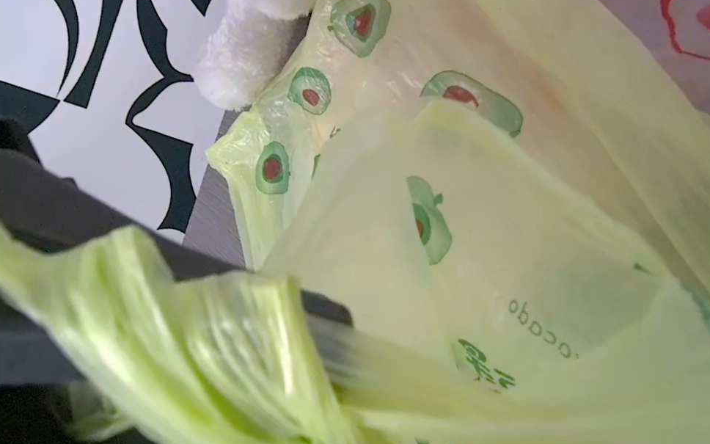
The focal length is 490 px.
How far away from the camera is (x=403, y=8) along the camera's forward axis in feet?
0.973

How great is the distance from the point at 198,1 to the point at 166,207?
0.244 metres

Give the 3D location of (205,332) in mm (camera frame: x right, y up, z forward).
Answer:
(-22, -15, 72)

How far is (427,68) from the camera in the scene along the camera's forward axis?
285 mm

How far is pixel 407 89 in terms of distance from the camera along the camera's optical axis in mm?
298

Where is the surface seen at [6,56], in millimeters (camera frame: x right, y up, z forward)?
(-352, 156, 472)

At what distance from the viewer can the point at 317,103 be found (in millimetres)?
362

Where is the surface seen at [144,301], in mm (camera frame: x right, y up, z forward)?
(-31, -11, 70)

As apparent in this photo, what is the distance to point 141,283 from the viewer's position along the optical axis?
0.071 meters

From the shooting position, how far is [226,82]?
1.300 ft

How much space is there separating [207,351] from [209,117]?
1.975 feet

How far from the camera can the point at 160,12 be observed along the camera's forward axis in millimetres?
550

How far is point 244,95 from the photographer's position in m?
0.407

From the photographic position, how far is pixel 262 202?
1.380 feet
